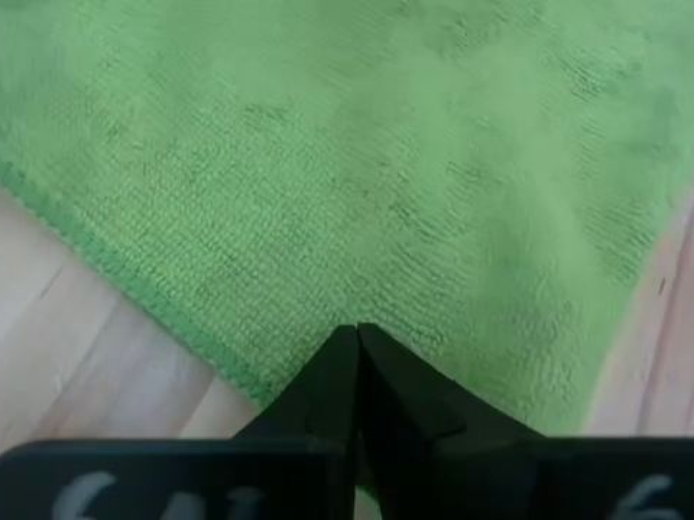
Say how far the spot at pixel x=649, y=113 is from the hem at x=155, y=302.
5.7 inches.
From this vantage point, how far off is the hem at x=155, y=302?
3.7 inches.
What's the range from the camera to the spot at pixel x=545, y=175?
4.9 inches.
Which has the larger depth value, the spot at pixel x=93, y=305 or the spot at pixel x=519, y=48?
The spot at pixel x=519, y=48.
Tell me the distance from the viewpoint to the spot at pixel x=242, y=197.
4.2 inches.
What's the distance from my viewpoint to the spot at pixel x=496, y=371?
4.3 inches.
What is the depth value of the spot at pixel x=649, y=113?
5.6 inches.
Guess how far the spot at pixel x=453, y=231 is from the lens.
4.5 inches.
